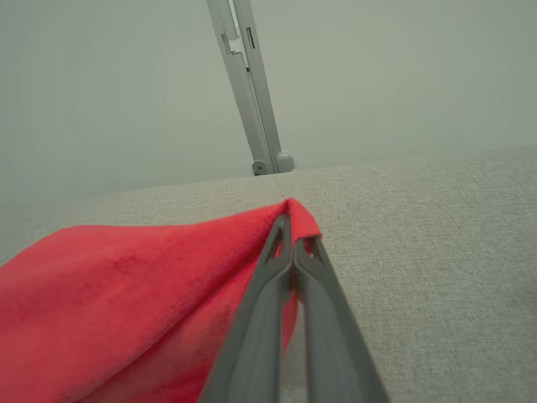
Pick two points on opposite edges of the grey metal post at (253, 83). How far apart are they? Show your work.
Physical size ~ 7.2 cm
Edge pixels: (232, 90), (267, 80)
Apparent size = sqrt((267 - 232)**2 + (90 - 80)**2) = 36 px
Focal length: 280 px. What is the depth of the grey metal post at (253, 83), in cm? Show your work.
Depth = focal length * physical size / apparent size = 280 * 7.2 / 36 = 56.0 cm
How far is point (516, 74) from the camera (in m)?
0.49
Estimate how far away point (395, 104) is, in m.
0.55
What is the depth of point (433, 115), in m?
0.55
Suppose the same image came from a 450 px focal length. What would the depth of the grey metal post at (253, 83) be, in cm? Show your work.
Depth = focal length * physical size / apparent size = 450 * 7.2 / 36 = 90.0 cm
